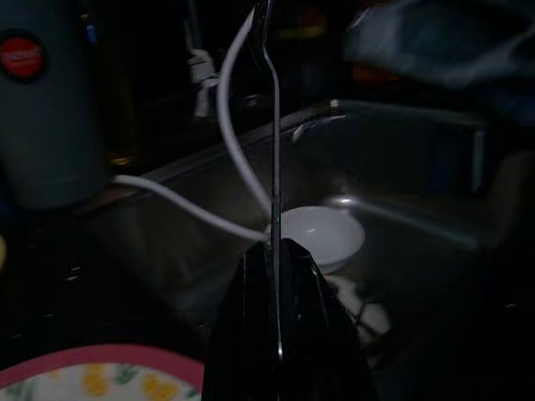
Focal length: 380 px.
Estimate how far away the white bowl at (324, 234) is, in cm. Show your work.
Actual size ~ 12.0 cm
Endpoints: (295, 208), (350, 256)
Apparent size = sqrt((350 - 295)**2 + (256 - 208)**2) = 73 px
Distance from the camera = focal length * actual size / apparent size = 380 * 12.0 / 73 = 62.5 cm
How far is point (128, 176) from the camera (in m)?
0.447
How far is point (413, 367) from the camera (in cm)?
19.5
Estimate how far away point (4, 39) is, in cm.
32.4
